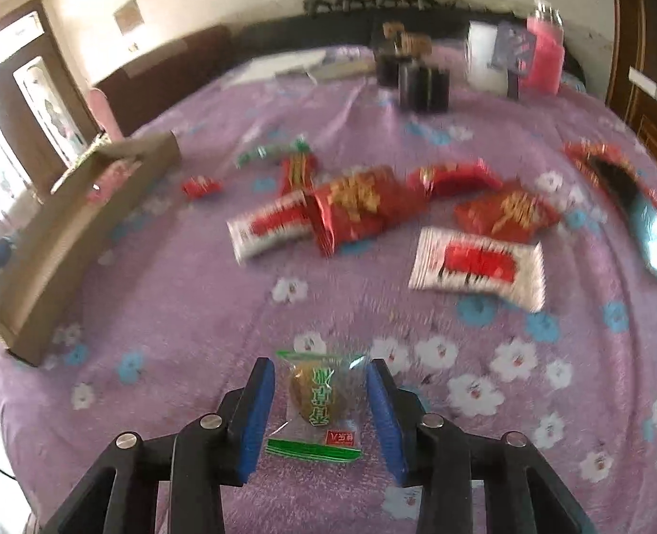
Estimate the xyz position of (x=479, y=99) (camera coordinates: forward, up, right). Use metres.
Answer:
(0.293, 0.217, 0.192)

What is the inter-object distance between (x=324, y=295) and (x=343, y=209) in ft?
0.183

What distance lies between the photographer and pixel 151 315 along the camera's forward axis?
171mm

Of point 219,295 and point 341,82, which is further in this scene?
point 341,82

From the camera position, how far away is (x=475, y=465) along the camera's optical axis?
0.195 feet

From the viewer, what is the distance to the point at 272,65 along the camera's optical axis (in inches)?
20.73

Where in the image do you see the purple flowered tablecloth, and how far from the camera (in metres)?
[195,324], 0.161 metres

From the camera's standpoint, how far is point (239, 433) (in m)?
0.069

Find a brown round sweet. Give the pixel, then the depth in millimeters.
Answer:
(321, 398), 113 millimeters

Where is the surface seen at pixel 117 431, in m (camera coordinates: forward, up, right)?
(0.120, -0.096, -0.126)

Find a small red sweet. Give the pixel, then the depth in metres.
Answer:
[201,185], 0.228 metres

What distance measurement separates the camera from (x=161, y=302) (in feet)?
0.579

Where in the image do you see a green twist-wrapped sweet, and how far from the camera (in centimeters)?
(271,151), 24.7 centimeters

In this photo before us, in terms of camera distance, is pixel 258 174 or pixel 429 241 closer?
pixel 429 241

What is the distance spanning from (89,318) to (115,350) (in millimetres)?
57

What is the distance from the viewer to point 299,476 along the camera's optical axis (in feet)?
0.340

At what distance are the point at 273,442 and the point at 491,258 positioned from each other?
14.4 cm

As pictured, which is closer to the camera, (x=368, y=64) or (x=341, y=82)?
(x=341, y=82)

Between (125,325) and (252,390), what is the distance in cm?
14.2

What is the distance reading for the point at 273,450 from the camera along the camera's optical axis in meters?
0.110

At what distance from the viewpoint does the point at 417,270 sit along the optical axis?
0.530 ft
